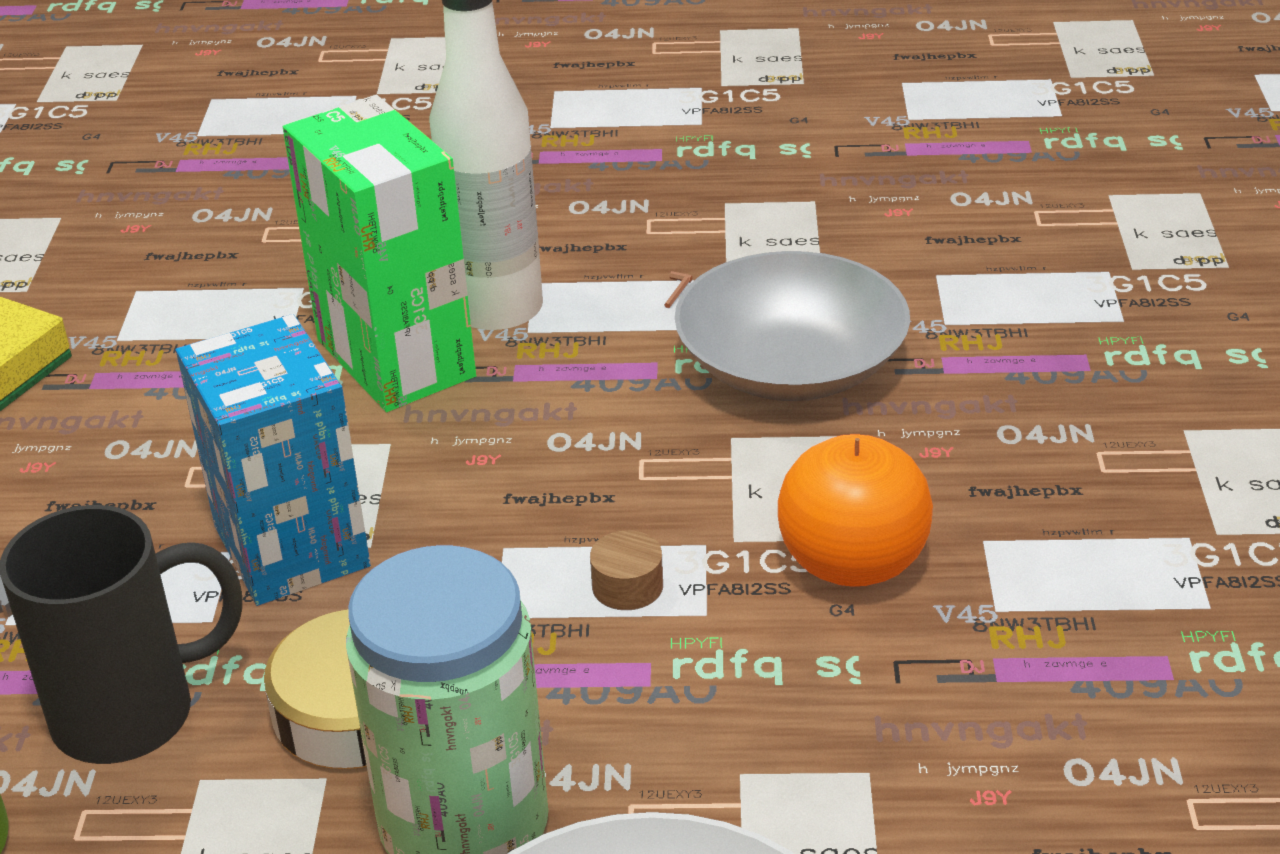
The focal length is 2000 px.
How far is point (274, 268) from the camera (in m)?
1.340
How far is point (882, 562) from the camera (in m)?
1.031
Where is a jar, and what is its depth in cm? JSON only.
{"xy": [447, 703], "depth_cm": 84.3}
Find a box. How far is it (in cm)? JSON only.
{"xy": [275, 457], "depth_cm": 102.6}
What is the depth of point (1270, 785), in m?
0.949
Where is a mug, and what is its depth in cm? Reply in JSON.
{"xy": [110, 634], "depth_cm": 94.0}
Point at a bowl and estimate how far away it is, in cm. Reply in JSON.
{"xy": [792, 323], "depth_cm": 125.8}
